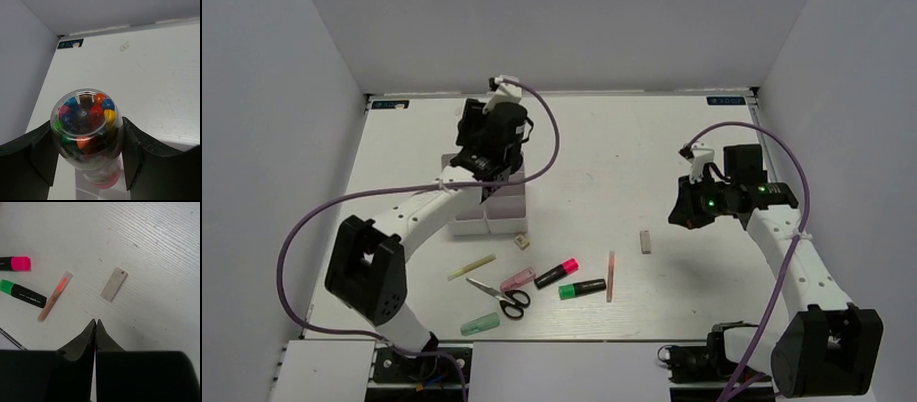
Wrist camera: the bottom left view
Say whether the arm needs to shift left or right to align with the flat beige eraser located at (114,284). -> right
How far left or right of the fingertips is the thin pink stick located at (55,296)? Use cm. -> 8.4cm to the left
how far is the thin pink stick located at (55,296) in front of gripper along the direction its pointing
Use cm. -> 12.2cm
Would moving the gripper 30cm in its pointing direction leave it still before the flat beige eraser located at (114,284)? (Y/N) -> N
